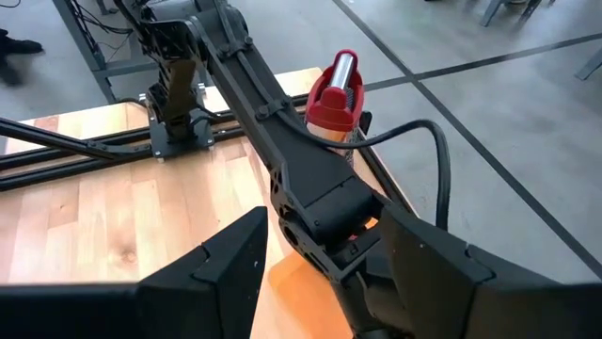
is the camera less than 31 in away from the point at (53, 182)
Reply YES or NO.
YES
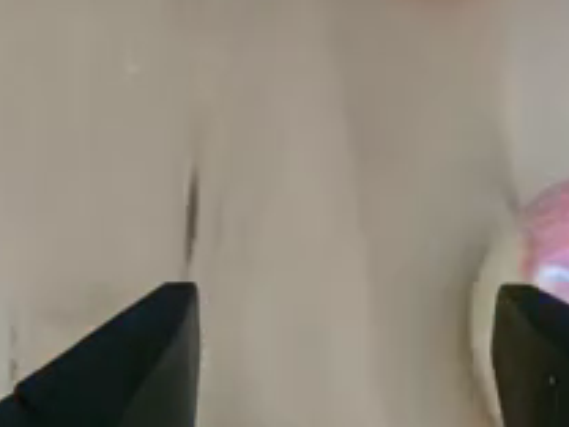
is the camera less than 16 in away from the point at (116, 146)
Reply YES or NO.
YES
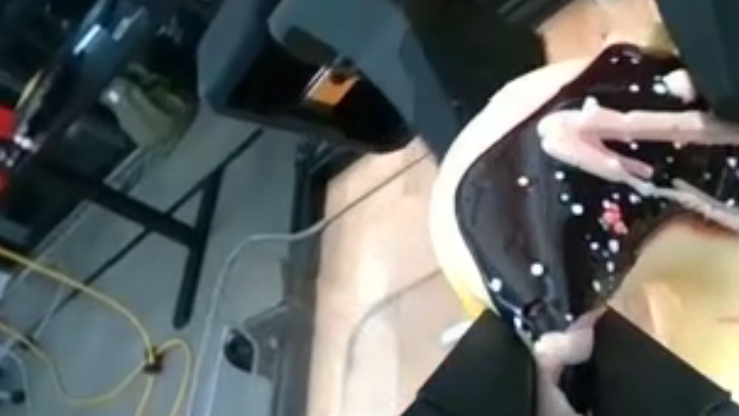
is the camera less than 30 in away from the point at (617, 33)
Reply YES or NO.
YES
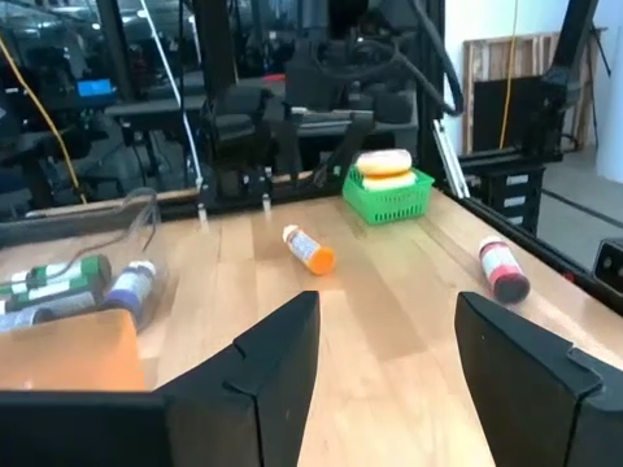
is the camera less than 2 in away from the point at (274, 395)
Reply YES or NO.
NO
